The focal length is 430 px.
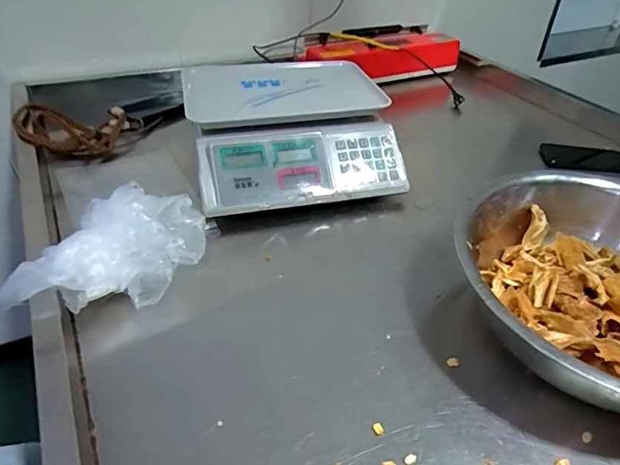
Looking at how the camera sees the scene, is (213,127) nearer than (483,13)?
Yes

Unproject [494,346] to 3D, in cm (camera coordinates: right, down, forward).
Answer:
(21.1, 13.1, 47.5)

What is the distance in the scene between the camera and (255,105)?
23.26 inches

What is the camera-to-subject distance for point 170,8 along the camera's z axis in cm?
52.2

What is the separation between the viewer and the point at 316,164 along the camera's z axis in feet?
1.88

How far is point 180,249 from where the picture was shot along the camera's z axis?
1.734ft

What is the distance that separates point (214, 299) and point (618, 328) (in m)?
0.44

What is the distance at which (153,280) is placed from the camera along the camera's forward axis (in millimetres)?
471

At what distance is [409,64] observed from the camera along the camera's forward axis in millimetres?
821

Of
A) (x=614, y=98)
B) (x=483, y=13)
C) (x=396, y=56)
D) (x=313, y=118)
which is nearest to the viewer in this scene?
(x=313, y=118)

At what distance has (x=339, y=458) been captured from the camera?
371 millimetres

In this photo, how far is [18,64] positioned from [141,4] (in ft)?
0.80

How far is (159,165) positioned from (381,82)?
448 mm

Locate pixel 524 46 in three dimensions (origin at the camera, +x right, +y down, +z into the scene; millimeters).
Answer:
(532, -461, 1041)

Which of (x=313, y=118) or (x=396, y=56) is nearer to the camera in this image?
(x=313, y=118)

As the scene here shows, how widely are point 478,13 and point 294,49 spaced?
46.4 cm

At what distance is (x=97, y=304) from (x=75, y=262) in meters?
0.07

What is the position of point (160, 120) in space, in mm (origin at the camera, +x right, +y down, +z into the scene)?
(-220, -167, 672)

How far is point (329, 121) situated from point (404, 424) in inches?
15.60

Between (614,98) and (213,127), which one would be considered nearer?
(213,127)

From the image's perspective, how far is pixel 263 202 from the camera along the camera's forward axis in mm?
570

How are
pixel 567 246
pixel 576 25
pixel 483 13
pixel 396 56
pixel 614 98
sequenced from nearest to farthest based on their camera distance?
pixel 567 246, pixel 396 56, pixel 483 13, pixel 576 25, pixel 614 98

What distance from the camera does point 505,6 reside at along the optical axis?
3.104 ft
